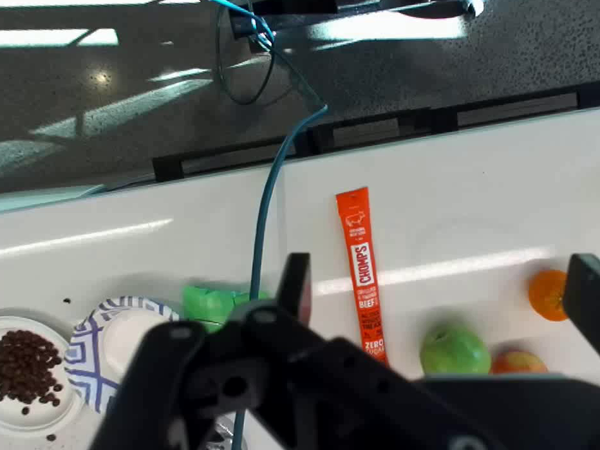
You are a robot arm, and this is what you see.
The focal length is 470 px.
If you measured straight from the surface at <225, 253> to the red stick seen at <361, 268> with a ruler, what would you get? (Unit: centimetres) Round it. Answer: About 15 centimetres
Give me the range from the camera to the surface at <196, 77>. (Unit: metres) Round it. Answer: About 1.34 metres
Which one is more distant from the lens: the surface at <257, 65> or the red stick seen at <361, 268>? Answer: The surface at <257, 65>
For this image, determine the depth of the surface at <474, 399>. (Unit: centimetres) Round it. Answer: About 9 centimetres
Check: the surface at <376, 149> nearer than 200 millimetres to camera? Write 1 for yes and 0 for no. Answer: 0
